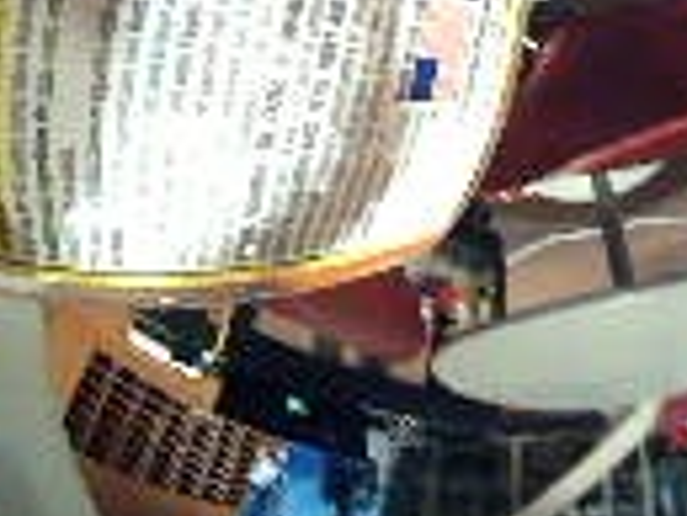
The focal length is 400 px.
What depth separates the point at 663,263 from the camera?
227.7cm

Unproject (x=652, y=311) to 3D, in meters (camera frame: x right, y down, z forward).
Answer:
(0.494, 0.150, 0.608)

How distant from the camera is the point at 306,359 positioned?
958mm

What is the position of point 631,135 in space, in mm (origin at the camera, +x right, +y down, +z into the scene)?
(253, -84, 291)

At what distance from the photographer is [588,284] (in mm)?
2287

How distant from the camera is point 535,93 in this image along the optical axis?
0.42 meters

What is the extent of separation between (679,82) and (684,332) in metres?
0.62

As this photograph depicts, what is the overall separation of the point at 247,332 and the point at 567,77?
77.5cm

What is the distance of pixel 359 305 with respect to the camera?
818 millimetres

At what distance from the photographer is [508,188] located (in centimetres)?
36.5

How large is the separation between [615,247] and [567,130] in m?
0.79

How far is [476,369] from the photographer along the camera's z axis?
0.91 metres

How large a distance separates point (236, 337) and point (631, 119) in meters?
0.79

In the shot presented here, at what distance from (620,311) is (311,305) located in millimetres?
525

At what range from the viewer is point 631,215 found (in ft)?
6.08

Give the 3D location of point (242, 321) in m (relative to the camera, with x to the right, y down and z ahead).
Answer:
(-0.204, 0.139, 0.901)

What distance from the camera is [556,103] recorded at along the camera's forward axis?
38.4 centimetres
